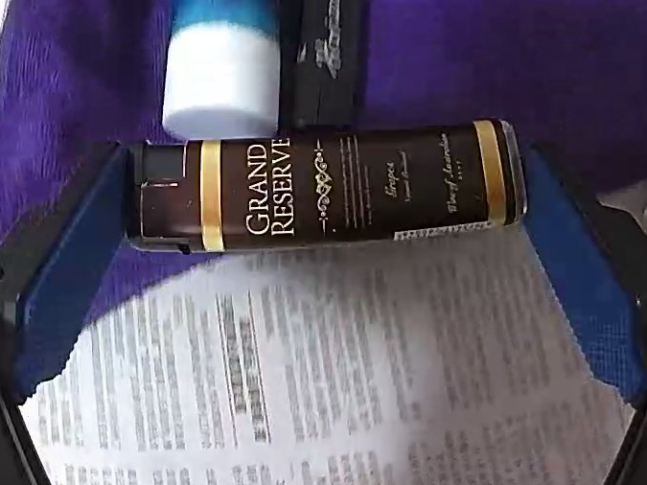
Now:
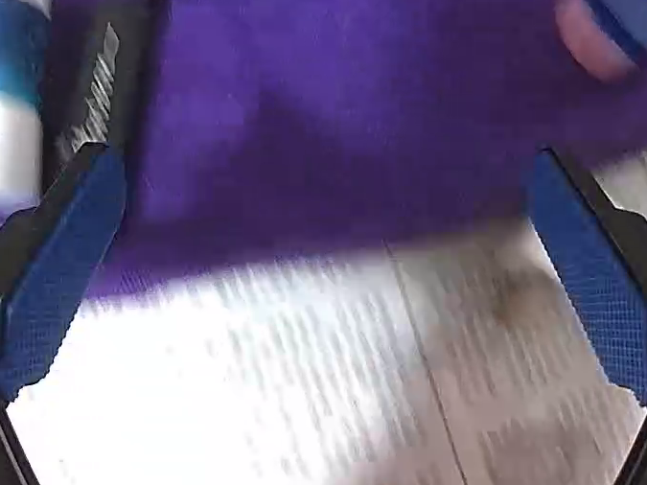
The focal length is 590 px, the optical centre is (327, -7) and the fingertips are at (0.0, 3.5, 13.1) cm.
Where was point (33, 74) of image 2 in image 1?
[275, 14]
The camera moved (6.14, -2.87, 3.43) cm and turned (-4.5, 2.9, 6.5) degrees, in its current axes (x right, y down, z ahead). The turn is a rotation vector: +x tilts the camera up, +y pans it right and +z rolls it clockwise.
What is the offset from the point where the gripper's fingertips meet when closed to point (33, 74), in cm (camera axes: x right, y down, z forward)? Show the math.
Match in image 1: (275, 14)
Lens distortion: too large to triangulate
Depth ≈ 15.9 cm
Right of the camera ≈ -8.8 cm
Down from the camera ≈ 2.4 cm
From the fingertips = (right, down, depth) - fingertips = (-8.8, 2.4, 15.9) - (0.0, 3.5, 13.1) = (-8.8, -1.1, 2.8) cm
Between the fingers? no
